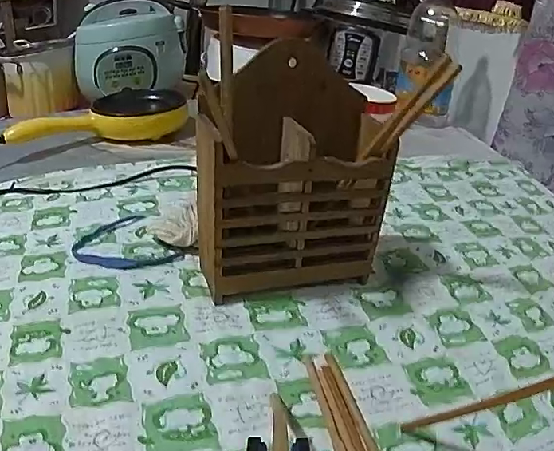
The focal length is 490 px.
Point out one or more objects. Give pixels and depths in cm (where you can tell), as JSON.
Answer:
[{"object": "table", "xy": [36, 425], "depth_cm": 26.4}, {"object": "blue cord", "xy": [117, 261]}, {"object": "yellow electric pan", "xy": [132, 114], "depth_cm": 67.7}, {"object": "mint rice cooker", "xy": [129, 49], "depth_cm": 83.0}, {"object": "crumpled white cloth", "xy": [178, 225], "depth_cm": 44.6}]

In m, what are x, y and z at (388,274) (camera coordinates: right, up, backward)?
(0.102, -0.043, -0.440)

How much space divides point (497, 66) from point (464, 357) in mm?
790

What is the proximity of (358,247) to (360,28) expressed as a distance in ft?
2.346

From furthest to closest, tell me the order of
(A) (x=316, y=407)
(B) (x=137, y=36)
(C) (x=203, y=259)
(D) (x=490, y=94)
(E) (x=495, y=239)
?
(D) (x=490, y=94) > (B) (x=137, y=36) > (E) (x=495, y=239) > (C) (x=203, y=259) > (A) (x=316, y=407)

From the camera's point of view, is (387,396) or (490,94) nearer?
(387,396)

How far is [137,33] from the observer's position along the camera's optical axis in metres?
0.838

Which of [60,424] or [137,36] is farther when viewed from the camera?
[137,36]

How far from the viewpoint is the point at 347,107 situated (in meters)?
0.405

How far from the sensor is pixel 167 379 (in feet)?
1.018

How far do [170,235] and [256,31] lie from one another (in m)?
0.603

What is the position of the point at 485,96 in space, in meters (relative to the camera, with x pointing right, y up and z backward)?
(0.442, 0.296, -0.977)

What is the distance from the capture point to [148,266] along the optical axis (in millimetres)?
418

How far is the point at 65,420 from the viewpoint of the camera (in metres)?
0.271

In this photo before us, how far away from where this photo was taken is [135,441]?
0.868ft

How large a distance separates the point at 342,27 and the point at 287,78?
68.5 centimetres

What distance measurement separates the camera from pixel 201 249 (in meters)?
0.412

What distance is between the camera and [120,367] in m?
0.315
